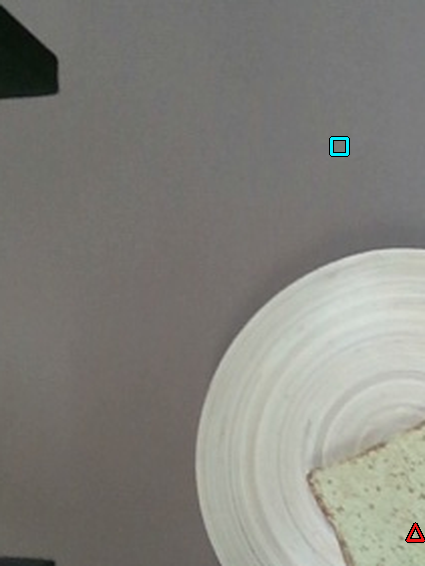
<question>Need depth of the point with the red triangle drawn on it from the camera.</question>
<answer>about 518 mm</answer>
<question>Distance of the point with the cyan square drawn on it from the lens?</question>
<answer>about 630 mm</answer>
